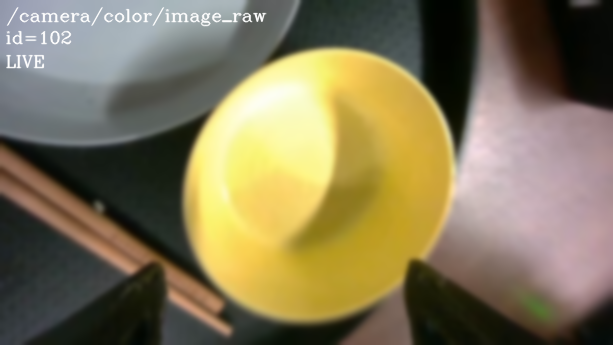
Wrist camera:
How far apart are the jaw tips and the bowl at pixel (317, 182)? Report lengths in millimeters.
about 94mm
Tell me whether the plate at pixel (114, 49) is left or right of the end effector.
left
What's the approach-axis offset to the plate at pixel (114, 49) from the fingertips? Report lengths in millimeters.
about 84mm
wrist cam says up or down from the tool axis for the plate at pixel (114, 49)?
up
